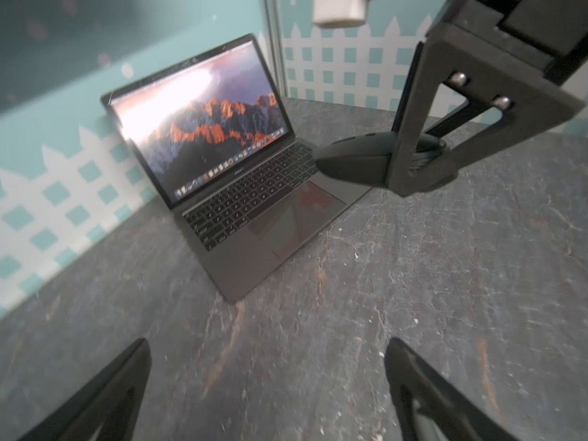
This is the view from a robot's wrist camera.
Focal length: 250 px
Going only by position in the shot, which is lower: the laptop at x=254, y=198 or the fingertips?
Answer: The fingertips
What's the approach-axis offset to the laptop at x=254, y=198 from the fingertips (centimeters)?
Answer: Approx. 34.0 centimeters
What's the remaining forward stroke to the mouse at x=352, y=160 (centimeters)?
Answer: Approx. 10.5 centimeters
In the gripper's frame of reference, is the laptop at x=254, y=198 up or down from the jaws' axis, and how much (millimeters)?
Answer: Down 86 millimeters
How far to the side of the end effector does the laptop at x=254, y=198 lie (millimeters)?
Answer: Left 21 millimeters
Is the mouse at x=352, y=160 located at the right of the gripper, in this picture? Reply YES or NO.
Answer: YES
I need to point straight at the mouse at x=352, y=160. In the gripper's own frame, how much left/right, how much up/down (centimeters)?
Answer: Right 6.0 centimeters / up 4.2 centimeters
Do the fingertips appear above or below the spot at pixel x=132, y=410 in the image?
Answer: Above
